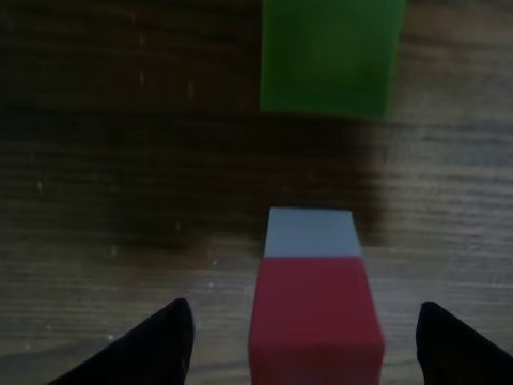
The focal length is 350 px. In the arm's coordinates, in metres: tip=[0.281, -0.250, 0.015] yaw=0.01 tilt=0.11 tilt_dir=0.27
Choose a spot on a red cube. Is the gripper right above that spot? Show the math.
Red cube: at (316, 332)
Where the gripper would land: (301, 265)
Error right in the picture ≈ 0.001 m
Error up in the picture ≈ 0.022 m (measured parallel to the ground, though from here the point appears below the landing spot)
Picture right, in the arm's axes = (cos(yaw), sin(yaw)) = (cos(0.01), sin(0.01)) = (1.000, 0.010)
Picture up, in the arm's axes = (-sin(yaw), cos(yaw)) = (-0.010, 1.000)
Move = error right × picture right + error up × picture up = 0.001 × (1.000, 0.010) + 0.022 × (-0.010, 1.000) = (0.001, 0.022) m
Target = tip + move = (0.281, -0.250) + (0.001, 0.022) = (0.282, -0.228) m
Distance to move = √(0.001² + 0.022²) = 0.022 m
Lined up (within 0.02 m)? 0.022 ≥ 0.02, so no
